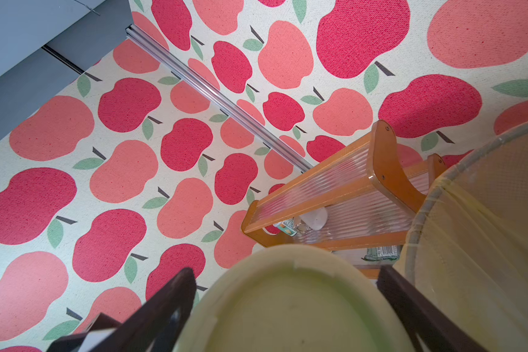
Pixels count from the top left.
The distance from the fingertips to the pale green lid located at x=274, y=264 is 2.6 centimetres.
